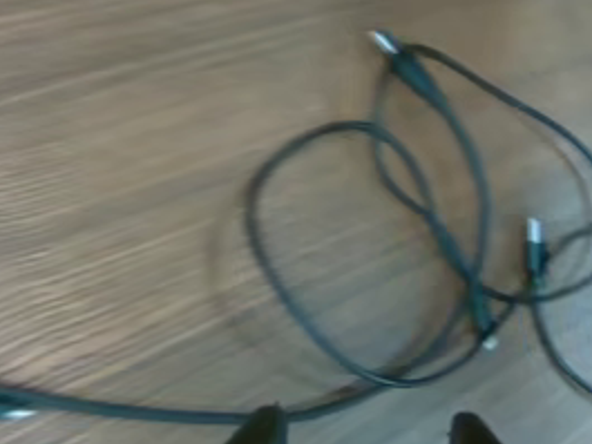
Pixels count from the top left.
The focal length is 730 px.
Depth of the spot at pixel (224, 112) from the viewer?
Approximately 0.312m
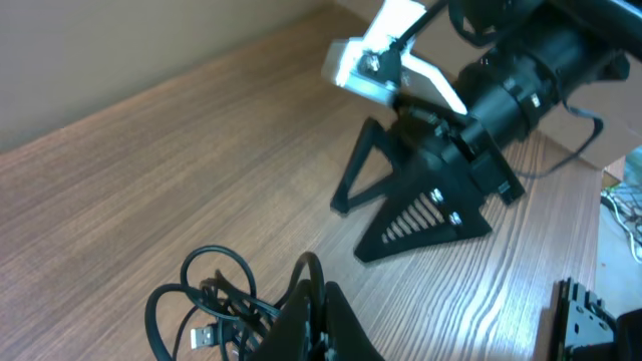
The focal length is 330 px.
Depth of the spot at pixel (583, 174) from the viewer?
Approximately 0.733m
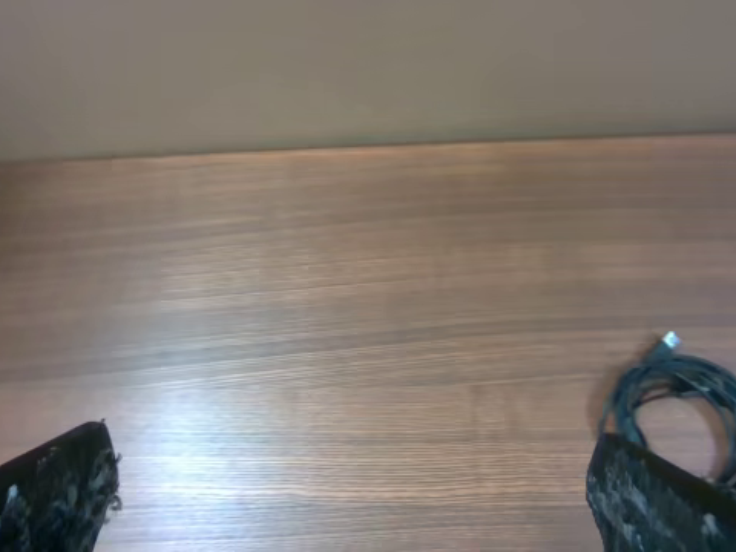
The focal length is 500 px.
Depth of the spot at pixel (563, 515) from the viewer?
Approximately 0.412m
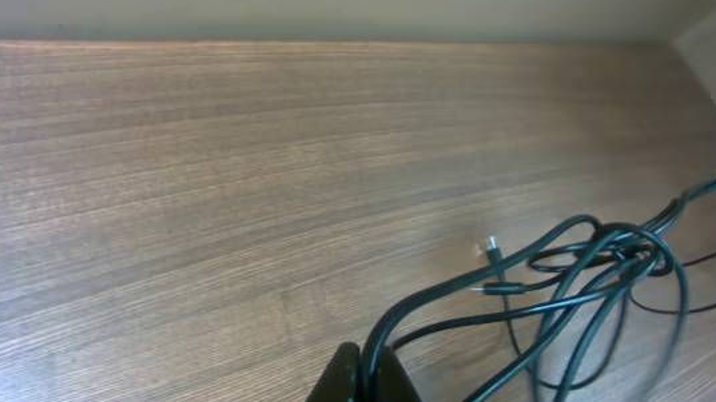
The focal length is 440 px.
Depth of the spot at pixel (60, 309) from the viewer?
Approximately 0.310m
